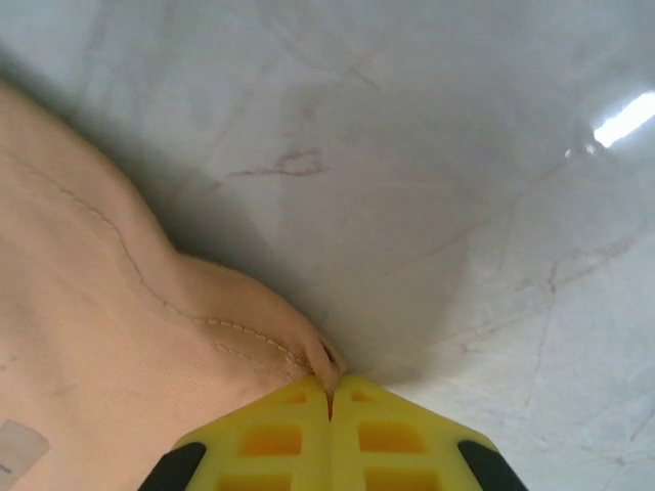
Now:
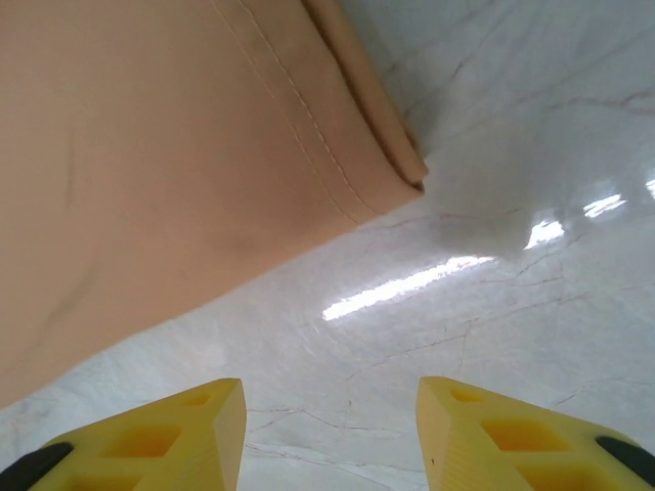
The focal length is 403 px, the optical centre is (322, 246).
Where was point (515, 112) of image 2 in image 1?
[182, 199]
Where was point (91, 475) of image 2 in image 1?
on the gripper
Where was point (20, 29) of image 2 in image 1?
out of view
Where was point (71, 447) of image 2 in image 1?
on the gripper
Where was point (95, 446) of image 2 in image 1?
on the gripper
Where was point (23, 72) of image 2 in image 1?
out of view
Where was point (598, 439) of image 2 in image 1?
on the gripper
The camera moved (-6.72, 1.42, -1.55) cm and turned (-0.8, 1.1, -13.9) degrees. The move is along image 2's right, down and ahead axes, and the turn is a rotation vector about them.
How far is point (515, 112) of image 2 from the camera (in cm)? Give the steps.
In image 1: (182, 199)
Lens distortion: small
Without the rotation = (182, 199) rotated by (0.8, -1.1, 13.9) degrees = (189, 160)
Shift in x = 189 - 515 = -326 px
Pixels from centre = 189 - 322 = -133 px
Depth = (focal length × move right - pixels from centre × move ahead) / shift = (403 × (-6.72) - (-133) × (-1.55)) / (-326) = (-2708.16 - 206.15) / (-326) = -2914.31 / (-326) = 8.9 cm
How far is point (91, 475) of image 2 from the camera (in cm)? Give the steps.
In image 1: it moves with the camera, so can't triangulate
Depth by eye ≈ 5.8 cm
